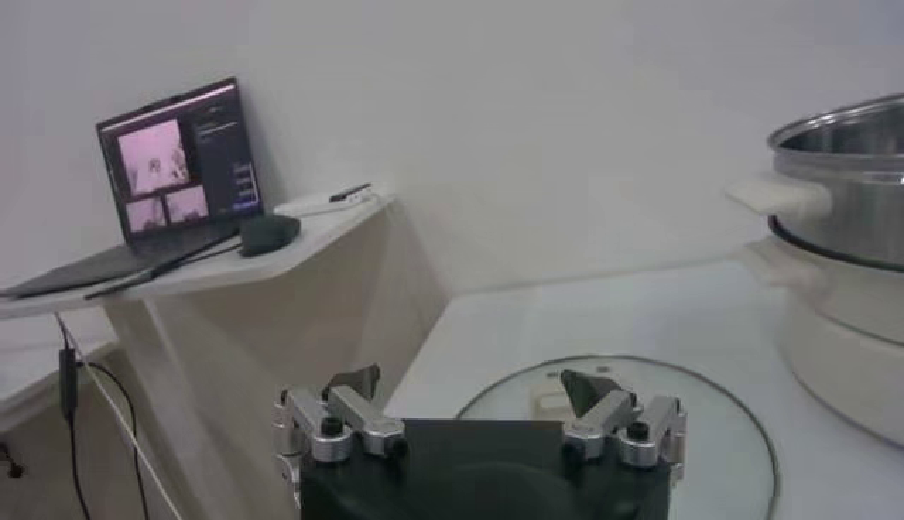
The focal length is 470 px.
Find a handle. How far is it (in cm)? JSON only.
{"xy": [773, 194], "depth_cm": 34.3}
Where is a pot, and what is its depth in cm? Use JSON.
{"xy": [834, 195], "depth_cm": 31.8}
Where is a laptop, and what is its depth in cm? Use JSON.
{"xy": [174, 144], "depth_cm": 85.4}
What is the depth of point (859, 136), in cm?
42.5
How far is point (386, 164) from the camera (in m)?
0.789
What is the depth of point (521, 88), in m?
0.689
